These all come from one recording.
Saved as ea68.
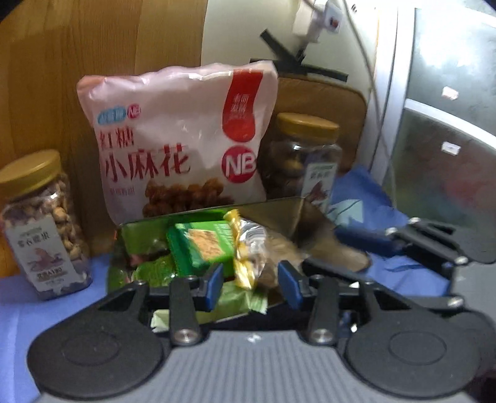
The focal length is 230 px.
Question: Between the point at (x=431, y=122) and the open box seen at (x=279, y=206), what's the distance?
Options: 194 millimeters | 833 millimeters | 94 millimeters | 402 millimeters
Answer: 402 millimeters

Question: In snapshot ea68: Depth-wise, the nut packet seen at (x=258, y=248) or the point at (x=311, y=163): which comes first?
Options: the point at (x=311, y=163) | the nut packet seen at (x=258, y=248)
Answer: the nut packet seen at (x=258, y=248)

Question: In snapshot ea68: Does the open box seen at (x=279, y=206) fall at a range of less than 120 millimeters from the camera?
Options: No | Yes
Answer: No

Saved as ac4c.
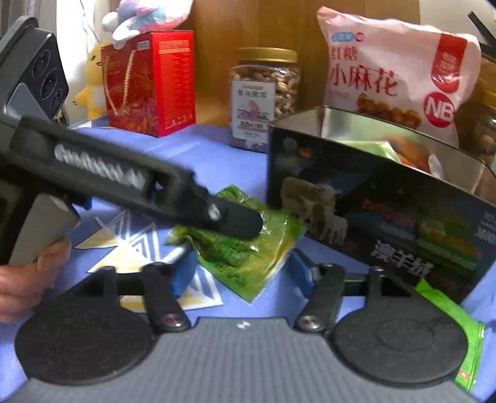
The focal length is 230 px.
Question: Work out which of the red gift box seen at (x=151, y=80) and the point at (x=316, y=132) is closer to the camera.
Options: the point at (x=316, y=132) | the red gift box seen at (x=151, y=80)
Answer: the point at (x=316, y=132)

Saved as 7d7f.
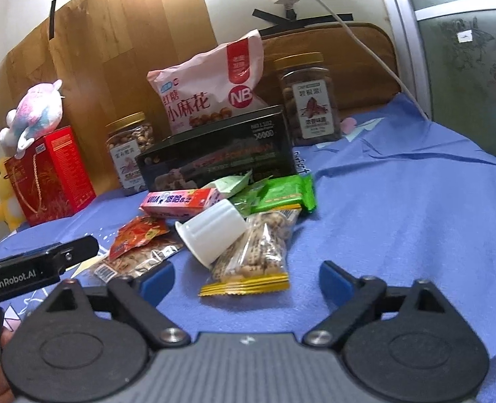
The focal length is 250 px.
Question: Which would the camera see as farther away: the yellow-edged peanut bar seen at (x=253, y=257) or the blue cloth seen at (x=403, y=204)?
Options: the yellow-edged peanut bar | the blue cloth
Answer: the blue cloth

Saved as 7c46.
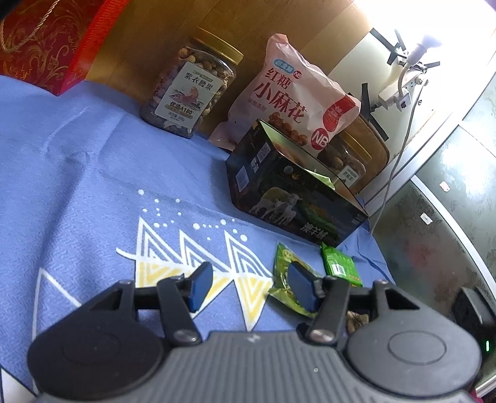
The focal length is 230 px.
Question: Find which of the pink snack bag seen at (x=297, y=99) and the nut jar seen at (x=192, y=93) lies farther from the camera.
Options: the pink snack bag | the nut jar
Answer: the pink snack bag

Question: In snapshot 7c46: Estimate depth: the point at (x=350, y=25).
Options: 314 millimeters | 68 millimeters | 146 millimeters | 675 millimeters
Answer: 314 millimeters

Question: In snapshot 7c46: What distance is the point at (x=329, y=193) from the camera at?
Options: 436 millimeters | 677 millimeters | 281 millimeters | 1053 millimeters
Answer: 281 millimeters

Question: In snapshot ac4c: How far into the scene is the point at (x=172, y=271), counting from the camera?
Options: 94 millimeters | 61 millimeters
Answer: 94 millimeters

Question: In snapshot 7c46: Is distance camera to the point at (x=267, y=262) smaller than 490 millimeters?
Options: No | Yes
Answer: Yes

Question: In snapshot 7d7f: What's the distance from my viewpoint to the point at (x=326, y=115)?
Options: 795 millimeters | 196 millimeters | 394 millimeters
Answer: 394 millimeters

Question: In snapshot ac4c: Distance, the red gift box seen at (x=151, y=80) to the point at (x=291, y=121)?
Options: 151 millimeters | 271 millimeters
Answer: 271 millimeters

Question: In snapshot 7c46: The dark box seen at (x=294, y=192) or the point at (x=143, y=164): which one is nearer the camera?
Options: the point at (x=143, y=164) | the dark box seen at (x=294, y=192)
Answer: the point at (x=143, y=164)

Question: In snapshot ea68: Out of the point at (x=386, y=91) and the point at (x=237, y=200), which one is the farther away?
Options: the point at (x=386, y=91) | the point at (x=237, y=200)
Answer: the point at (x=386, y=91)

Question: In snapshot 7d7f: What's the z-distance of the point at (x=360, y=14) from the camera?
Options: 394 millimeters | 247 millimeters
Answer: 394 millimeters

